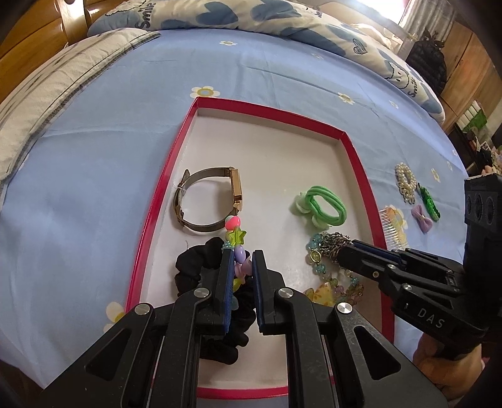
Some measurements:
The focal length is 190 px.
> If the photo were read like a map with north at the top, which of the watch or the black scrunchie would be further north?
The watch.
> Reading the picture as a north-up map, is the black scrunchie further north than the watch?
No.
